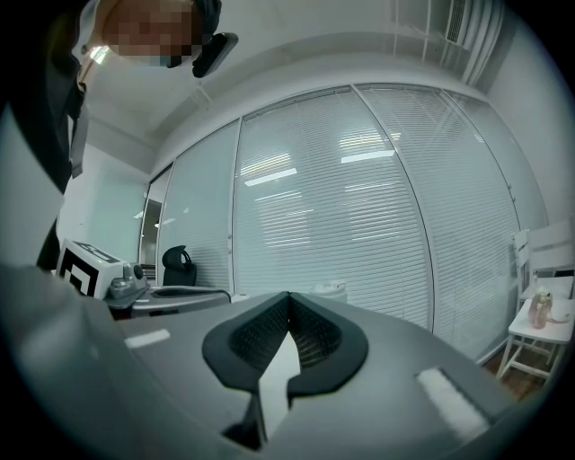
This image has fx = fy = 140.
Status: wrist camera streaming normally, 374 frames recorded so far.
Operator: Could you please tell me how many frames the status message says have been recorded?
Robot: 374 frames
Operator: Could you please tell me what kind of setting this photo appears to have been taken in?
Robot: An indoor room, like an office
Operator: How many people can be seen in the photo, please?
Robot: One
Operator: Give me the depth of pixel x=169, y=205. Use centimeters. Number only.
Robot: 119.5
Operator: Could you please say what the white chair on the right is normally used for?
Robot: Sitting on
